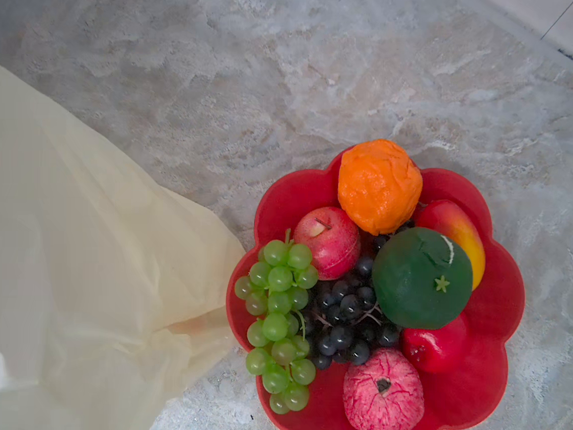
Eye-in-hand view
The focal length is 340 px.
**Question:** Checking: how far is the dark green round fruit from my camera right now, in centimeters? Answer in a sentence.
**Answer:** The estimated depth of the dark green round fruit from the camera is 24.1 centimeters.

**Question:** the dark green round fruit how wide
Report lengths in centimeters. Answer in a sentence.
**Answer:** A gripper closing on the dark green round fruit needs an opening of about 7.2 centimeters.

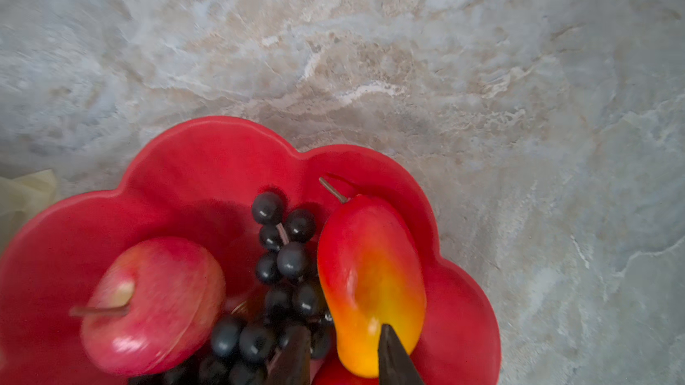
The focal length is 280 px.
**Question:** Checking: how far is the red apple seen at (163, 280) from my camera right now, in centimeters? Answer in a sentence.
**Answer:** The estimated depth of the red apple seen at (163, 280) from the camera is 13.2 centimeters.

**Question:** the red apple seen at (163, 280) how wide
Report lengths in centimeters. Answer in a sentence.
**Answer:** A gripper closing on the red apple seen at (163, 280) needs an opening of about 5.8 centimeters.

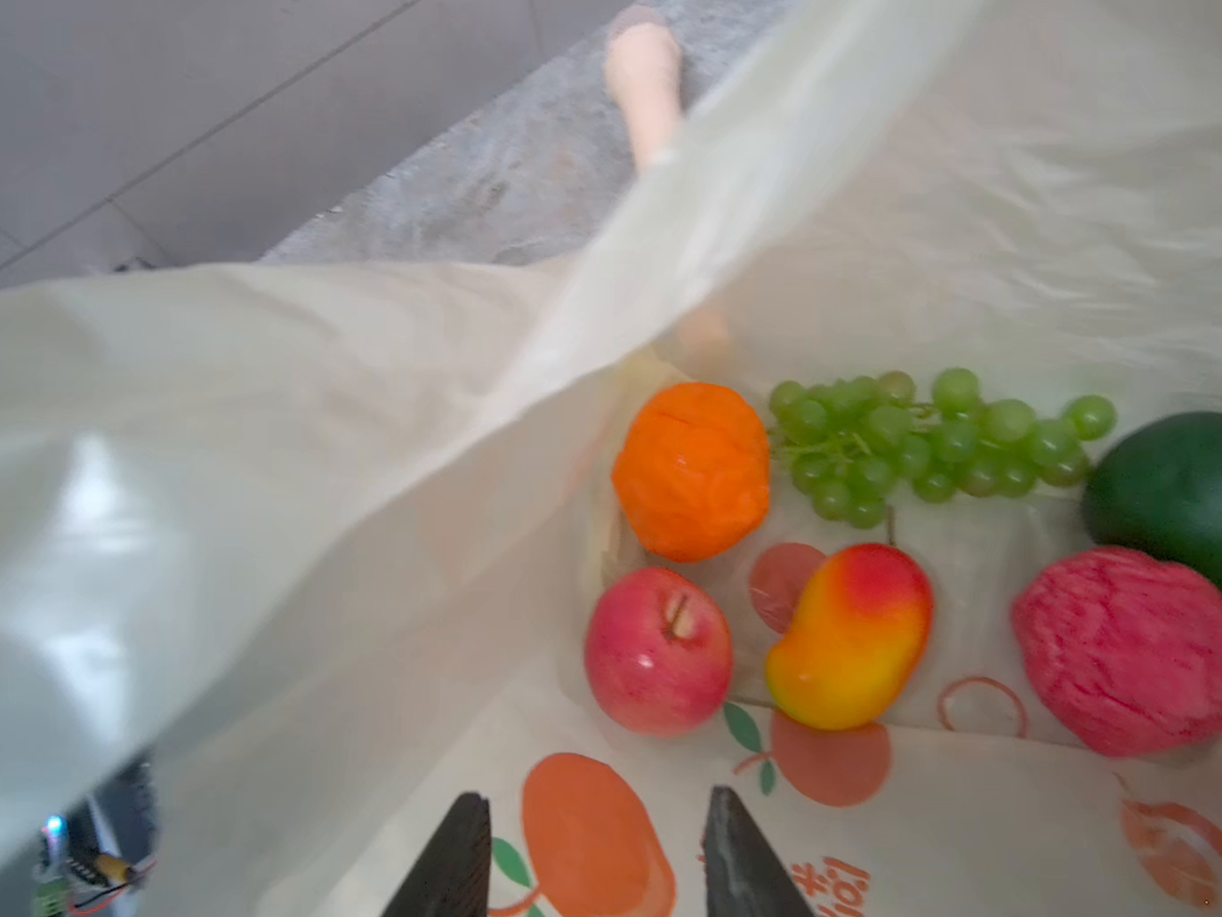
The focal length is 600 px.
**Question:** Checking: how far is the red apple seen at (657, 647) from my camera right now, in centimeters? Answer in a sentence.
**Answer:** The estimated depth of the red apple seen at (657, 647) from the camera is 22.5 centimeters.

